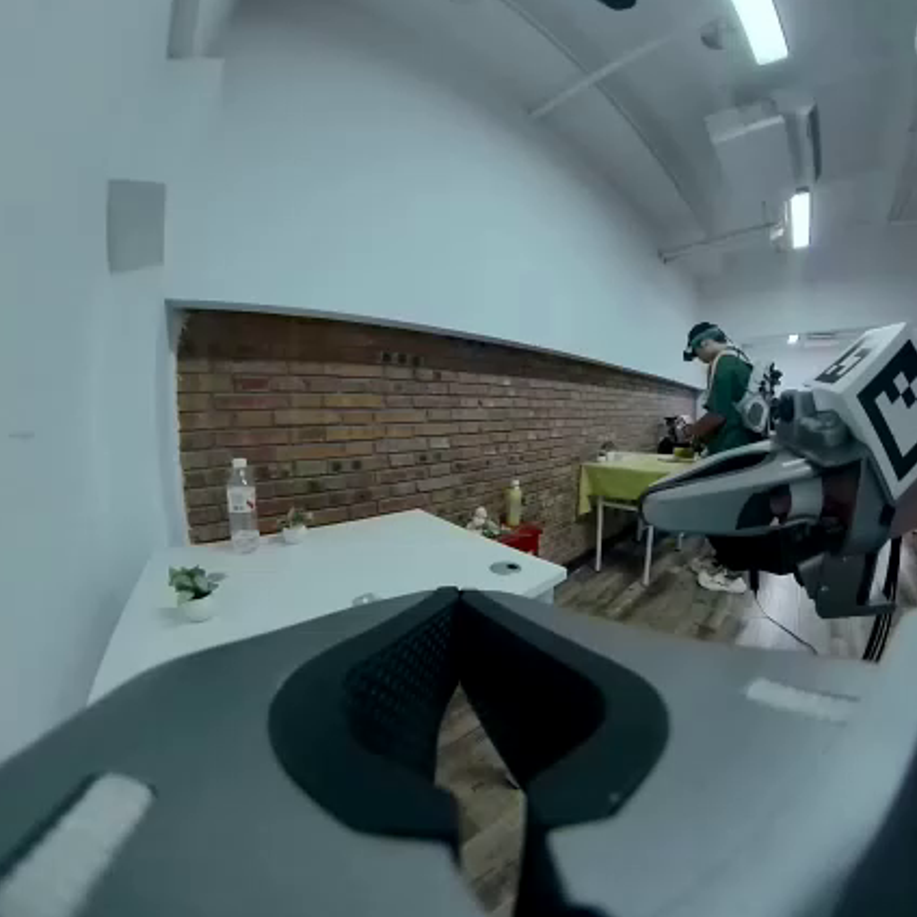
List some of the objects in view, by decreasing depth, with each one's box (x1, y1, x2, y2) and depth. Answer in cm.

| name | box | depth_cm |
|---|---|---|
| green tablecloth | [577, 452, 692, 515] | 181.6 |
| red plastic container | [497, 523, 543, 556] | 145.8 |
| small green potted plant | [281, 506, 309, 545] | 75.5 |
| clear plastic water bottle | [227, 458, 260, 554] | 66.9 |
| small green potted plant | [169, 567, 223, 623] | 39.7 |

